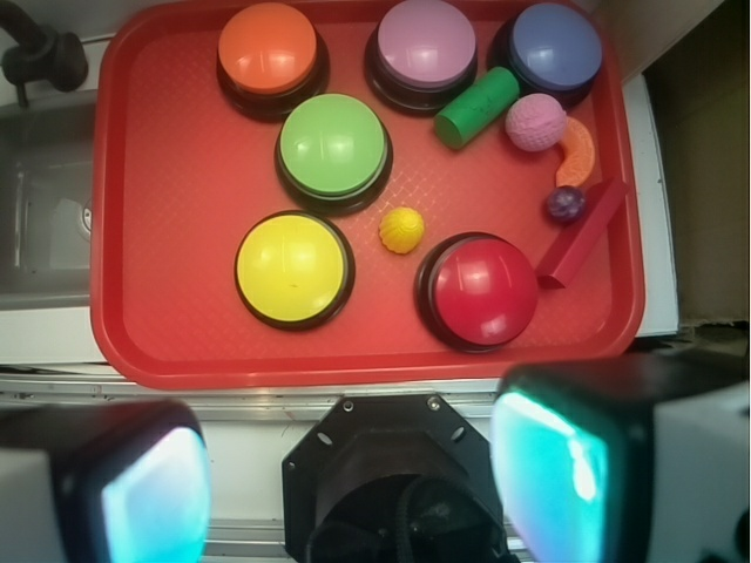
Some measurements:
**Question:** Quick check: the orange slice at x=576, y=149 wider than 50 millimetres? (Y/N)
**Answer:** N.

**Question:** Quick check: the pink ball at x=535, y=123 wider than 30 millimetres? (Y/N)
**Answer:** Y.

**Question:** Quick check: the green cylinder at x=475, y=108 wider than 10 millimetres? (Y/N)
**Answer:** Y.

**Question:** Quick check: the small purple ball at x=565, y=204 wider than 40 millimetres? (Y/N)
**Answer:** N.

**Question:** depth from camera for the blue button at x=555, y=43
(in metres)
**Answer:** 0.264 metres.

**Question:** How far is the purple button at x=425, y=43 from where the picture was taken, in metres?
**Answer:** 0.266 metres.

